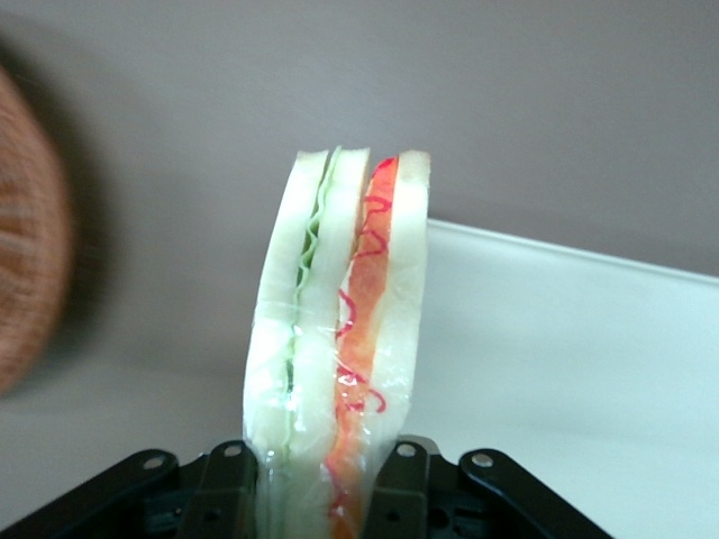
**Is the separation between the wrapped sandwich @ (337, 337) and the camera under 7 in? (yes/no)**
Yes

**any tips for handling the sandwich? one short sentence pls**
Grip it lightly so the soft bread doesn't get squashed.

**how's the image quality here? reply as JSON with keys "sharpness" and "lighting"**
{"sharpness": "a bit soft, background blurry", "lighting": "dim grey surface, with brighter pale areas"}

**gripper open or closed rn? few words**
partly open, around the sandwich

